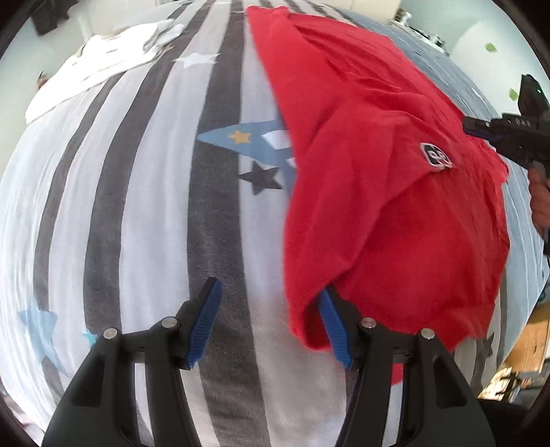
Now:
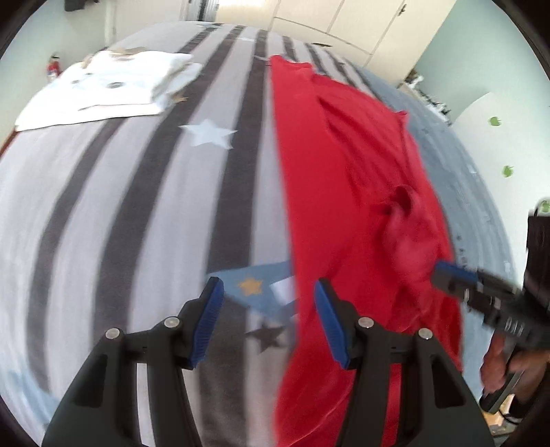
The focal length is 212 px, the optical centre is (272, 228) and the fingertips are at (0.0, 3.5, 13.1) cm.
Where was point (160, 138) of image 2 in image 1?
[155, 71]
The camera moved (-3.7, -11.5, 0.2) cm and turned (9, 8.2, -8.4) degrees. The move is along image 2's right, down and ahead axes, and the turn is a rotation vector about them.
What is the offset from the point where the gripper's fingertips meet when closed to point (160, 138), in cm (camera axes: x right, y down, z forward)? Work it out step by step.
In image 1: (155, 71)
Lens distortion: too large to triangulate
Depth by eye: about 23.0 cm
Right of the camera: about -14.6 cm
Down from the camera: about -11.8 cm
Offset = (right, down, depth) - fingertips = (-14.6, -11.8, 23.0) - (0.0, 3.5, 13.1) = (-14.6, -15.3, 9.9) cm
Would closing now pinch that exact spot? no
